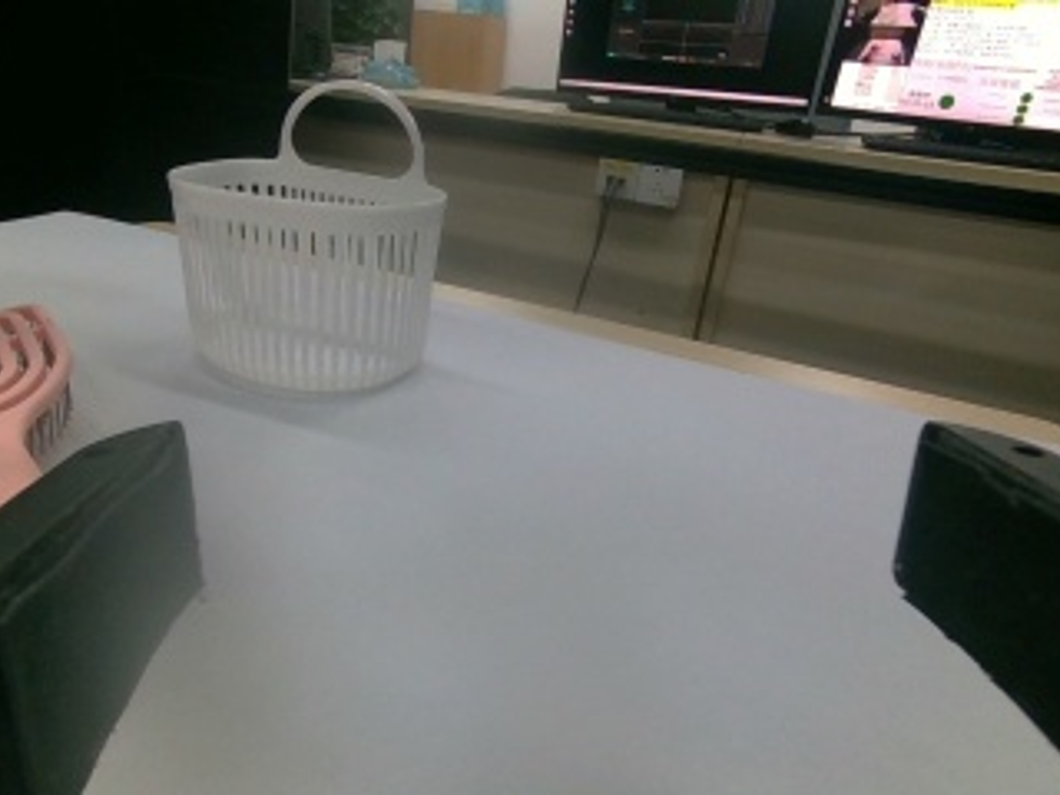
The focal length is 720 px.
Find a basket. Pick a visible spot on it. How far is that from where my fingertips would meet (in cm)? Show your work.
Where the fingertips would meet: at (535, 451), depth ≈ 11.2 cm
Basket: at (306, 240), depth ≈ 31.5 cm
Ahead = object depth − fingertip depth = 31.5 − 11.2 = 20.3 cm
Right of the fingertips ≈ -8.4 cm
Down from the fingertips ≈ -7.8 cm
Distance = √(ahead² + right² + down²) = √(20.3² + (-8.4)² + (-7.8)²) = 23.3 cm
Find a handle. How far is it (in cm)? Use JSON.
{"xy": [336, 87], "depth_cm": 37.2}
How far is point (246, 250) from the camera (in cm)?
32.4
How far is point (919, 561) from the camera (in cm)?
8.5
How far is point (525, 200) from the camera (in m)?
1.56
